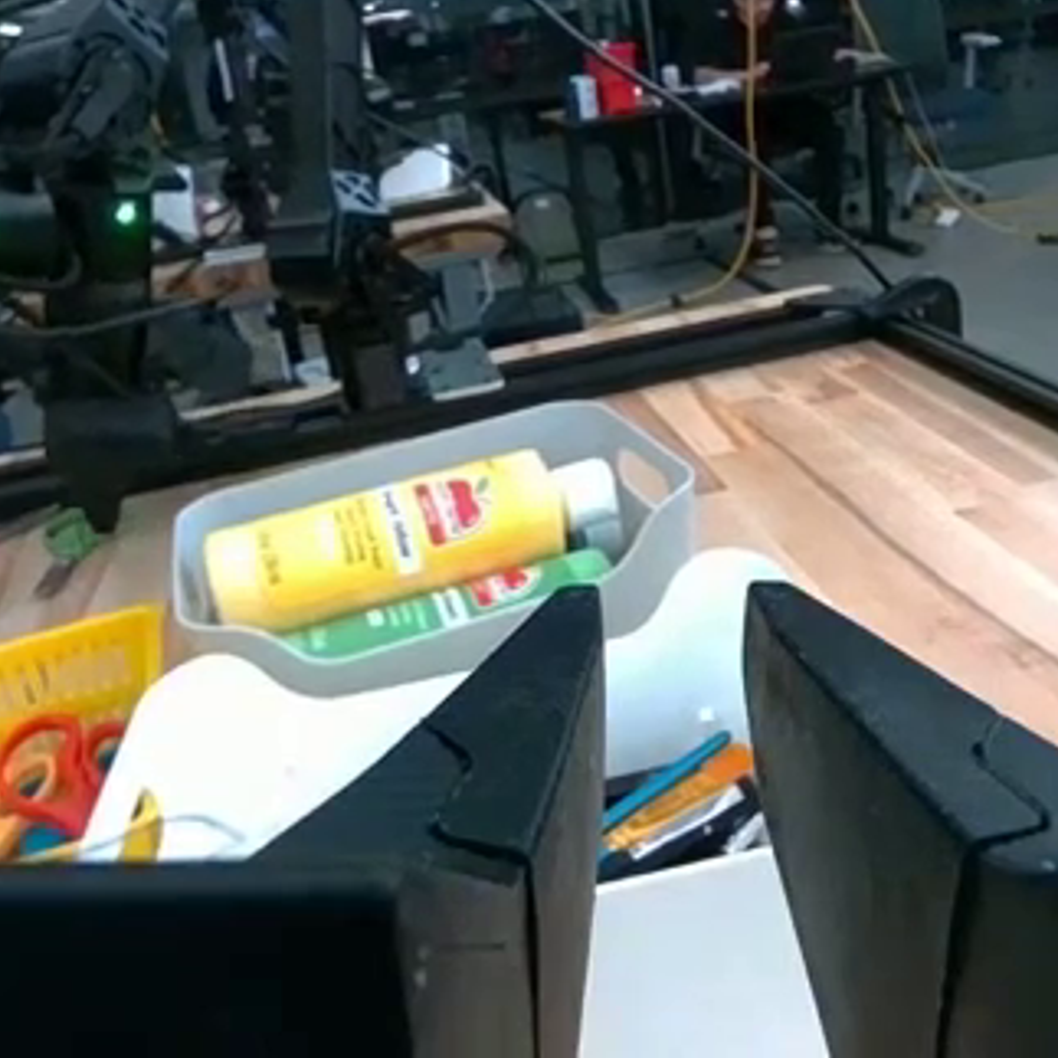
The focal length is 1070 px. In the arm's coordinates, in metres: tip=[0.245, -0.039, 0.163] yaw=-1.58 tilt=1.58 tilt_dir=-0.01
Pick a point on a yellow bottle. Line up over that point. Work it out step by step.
Yellow bottle: at (407, 529)
Going straight down, the gripper lands: below the image
Gap right in the image ≈ -0.098 m
Gap up in the image ≈ 0.280 m
Image right, in the arm's axes = (cos(yaw), sin(yaw)) = (cos(-1.58), sin(-1.58)) = (-0.009, -1.000)
Image up, in the arm's axes = (-sin(yaw), cos(yaw)) = (1.000, -0.009)
Move = gap right · image right + gap up · image up = -0.098 · (-0.009, -1.000) + 0.280 · (1.000, -0.009) = (0.281, 0.095) m
Goal = tip + move = (0.245, -0.039) + (0.281, 0.095) = (0.526, 0.056) m
Length of the move = √(0.281² + 0.095²) = 0.297 m
Lined up already (within 0.02 m)? 0.297 ≥ 0.02, so no
